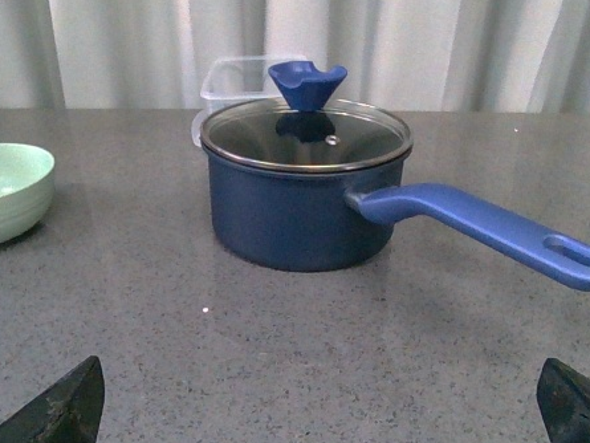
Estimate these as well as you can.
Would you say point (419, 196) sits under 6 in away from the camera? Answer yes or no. No
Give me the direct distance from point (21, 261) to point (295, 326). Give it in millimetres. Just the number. 232
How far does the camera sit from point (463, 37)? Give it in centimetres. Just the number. 76.3
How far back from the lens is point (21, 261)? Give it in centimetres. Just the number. 41.3
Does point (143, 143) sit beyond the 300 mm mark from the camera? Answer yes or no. Yes
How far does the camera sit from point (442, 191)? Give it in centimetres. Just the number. 32.6
